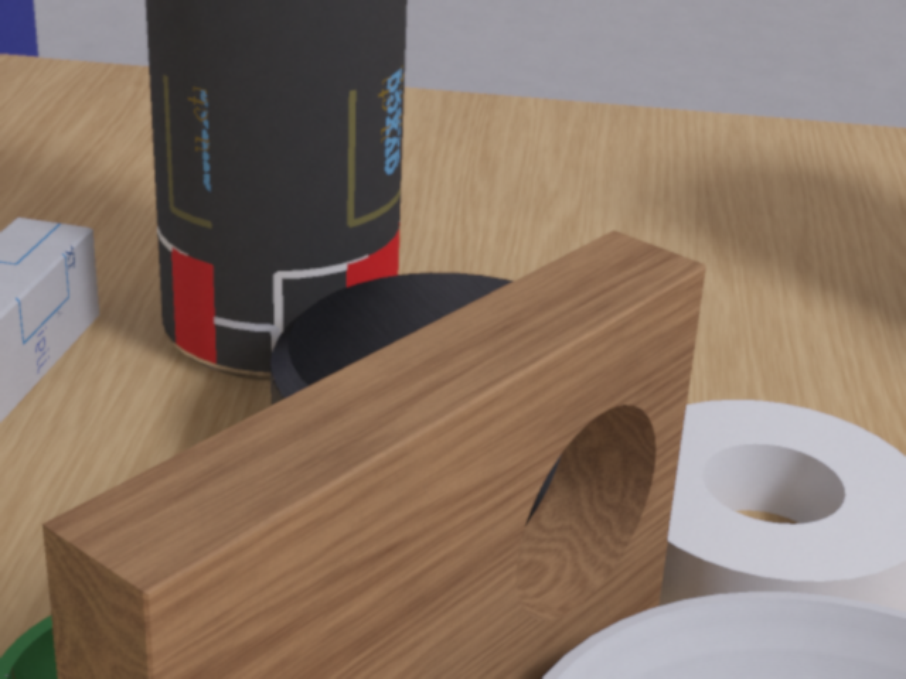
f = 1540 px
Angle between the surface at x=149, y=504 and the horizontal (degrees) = 0
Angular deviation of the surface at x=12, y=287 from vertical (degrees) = 90
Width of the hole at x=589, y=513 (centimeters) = 4.4
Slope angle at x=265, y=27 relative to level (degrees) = 90
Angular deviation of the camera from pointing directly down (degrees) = 61
